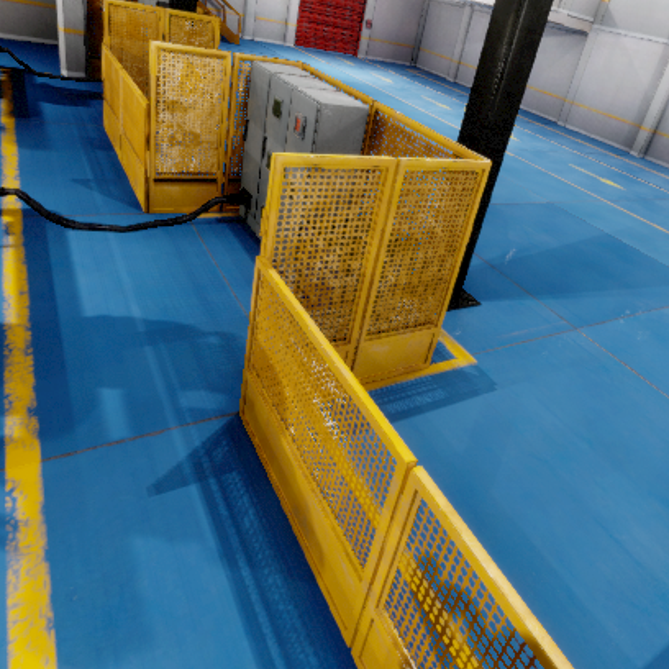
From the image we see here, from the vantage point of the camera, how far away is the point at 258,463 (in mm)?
4269

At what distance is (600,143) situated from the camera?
62.3ft

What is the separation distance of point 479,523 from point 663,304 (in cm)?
579

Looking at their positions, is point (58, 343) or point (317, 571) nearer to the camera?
point (317, 571)

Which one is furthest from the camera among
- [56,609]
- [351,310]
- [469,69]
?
[469,69]

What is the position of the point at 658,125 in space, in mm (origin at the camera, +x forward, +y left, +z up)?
(17321, -12053, 7739)

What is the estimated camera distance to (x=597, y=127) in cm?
1947

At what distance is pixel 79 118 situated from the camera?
33.5 ft

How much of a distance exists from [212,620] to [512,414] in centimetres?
312

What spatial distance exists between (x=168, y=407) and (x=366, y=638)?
2.38 meters

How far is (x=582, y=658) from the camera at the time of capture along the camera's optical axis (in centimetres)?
340

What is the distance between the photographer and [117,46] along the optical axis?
937cm

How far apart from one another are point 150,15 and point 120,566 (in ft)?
30.9

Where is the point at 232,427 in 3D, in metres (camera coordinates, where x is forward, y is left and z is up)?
(4.52, 0.79, -0.71)

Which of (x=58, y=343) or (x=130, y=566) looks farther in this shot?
(x=58, y=343)

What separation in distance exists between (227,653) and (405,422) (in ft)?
7.31

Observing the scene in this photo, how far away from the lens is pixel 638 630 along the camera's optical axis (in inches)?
141

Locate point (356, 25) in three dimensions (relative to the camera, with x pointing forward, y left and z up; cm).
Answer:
(2648, -123, 1684)

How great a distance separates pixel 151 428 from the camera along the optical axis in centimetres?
440

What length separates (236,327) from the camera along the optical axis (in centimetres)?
561

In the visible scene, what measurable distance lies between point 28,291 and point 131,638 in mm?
3682

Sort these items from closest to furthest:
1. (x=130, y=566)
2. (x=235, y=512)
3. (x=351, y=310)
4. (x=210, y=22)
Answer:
(x=130, y=566)
(x=235, y=512)
(x=351, y=310)
(x=210, y=22)

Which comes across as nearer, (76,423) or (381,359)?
(76,423)
